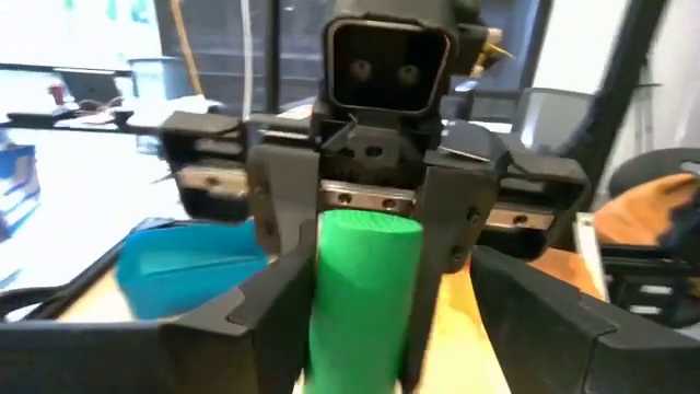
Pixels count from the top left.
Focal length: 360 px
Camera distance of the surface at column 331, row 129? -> ~15.7 cm
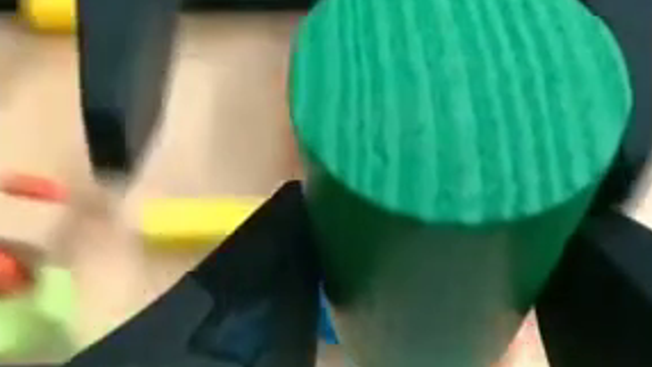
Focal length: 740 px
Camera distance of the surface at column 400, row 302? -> ~7.8 cm
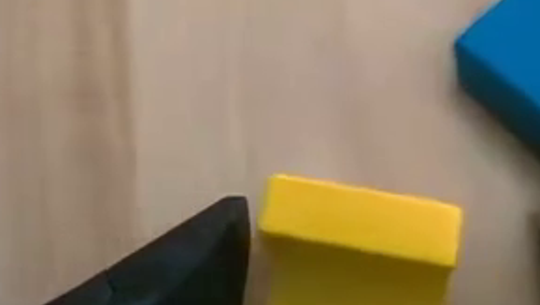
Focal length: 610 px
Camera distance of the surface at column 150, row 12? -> ~13.8 cm
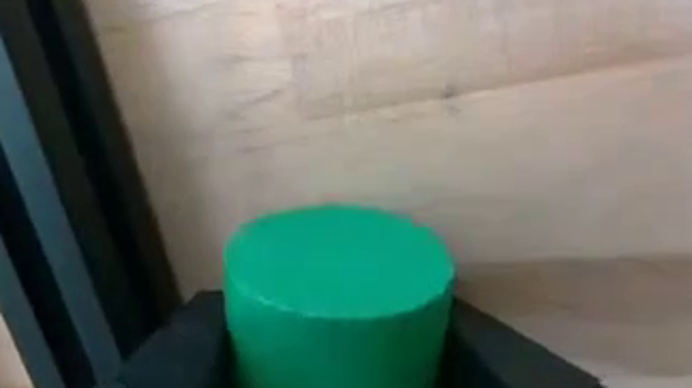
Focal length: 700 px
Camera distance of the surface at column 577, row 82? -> ~9.3 cm
